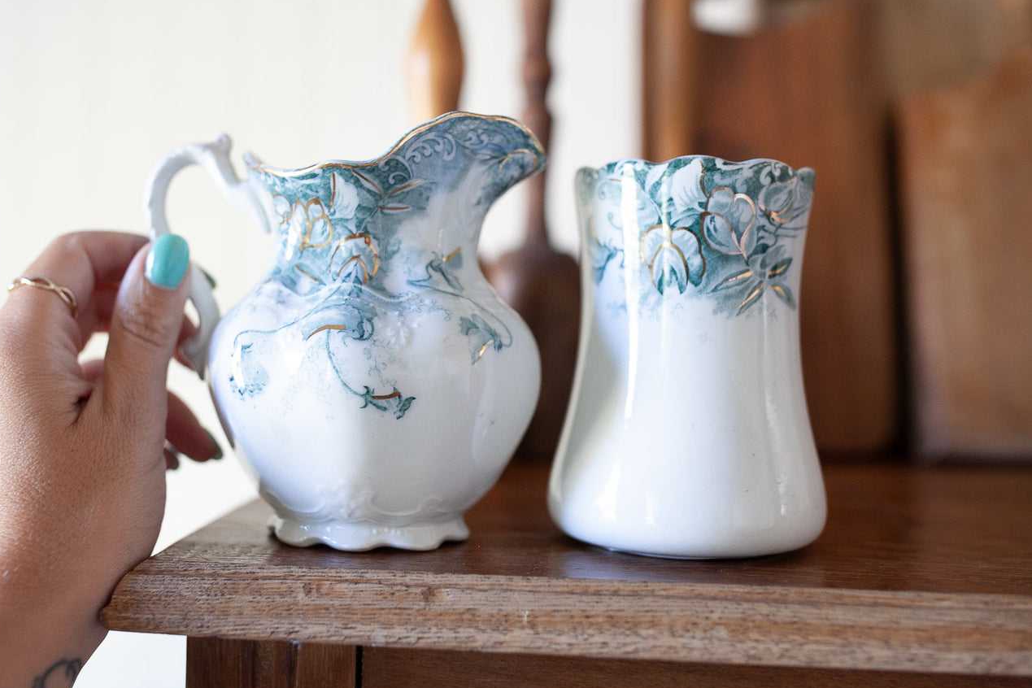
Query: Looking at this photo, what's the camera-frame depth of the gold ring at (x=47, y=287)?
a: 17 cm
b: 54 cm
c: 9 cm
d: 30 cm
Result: d
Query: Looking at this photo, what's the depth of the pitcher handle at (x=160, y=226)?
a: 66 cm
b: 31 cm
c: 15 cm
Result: b
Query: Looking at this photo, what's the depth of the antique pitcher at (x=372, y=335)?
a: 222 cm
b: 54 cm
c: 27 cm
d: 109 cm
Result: c
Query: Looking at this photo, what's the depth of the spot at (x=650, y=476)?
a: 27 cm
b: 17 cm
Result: a
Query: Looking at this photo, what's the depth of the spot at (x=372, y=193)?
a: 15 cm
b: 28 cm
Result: b
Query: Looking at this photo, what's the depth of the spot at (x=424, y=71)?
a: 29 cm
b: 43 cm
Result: b
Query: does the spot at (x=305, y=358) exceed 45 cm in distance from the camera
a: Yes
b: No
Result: b
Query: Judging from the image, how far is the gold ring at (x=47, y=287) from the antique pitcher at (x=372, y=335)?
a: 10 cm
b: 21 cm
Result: a
